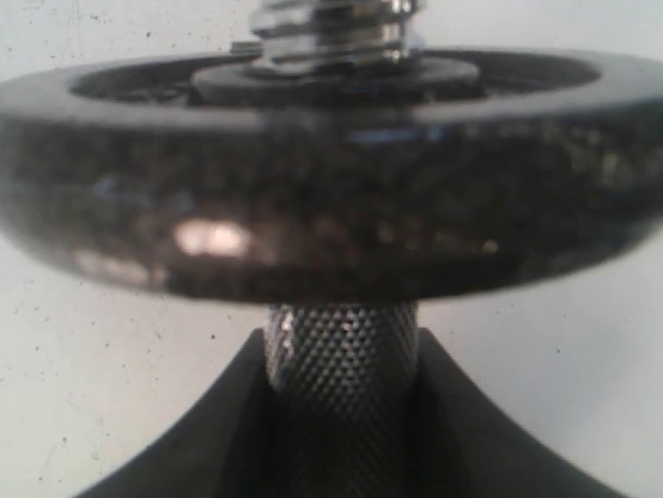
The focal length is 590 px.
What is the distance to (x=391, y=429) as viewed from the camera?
3.50 inches

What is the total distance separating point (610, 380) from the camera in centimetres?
19.6

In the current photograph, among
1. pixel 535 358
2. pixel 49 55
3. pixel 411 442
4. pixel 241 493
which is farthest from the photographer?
pixel 535 358

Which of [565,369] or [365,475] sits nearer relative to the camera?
[365,475]

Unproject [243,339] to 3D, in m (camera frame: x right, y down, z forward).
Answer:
(-0.026, 0.026, 0.173)

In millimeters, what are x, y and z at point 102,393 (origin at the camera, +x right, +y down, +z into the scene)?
(-61, 38, 161)

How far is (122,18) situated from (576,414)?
7.15 inches

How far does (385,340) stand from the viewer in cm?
8.5

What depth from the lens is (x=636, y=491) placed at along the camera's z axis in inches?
7.70

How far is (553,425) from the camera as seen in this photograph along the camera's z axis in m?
0.192

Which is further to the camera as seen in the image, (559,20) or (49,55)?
(559,20)

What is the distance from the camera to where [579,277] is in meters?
0.197

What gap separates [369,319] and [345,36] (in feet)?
0.129

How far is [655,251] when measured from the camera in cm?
20.2

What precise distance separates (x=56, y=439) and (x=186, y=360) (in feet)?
0.123

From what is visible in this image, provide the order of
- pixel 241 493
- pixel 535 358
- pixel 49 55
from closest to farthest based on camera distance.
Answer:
pixel 241 493, pixel 49 55, pixel 535 358

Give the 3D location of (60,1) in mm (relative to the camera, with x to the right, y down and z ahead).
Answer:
(-72, -66, 155)

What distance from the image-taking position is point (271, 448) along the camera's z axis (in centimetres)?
9.3

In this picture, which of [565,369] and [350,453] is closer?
[350,453]

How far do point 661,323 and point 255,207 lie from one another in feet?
0.612

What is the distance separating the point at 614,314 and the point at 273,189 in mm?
173

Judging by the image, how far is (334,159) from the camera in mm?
60

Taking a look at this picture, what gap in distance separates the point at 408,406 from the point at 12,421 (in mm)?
117
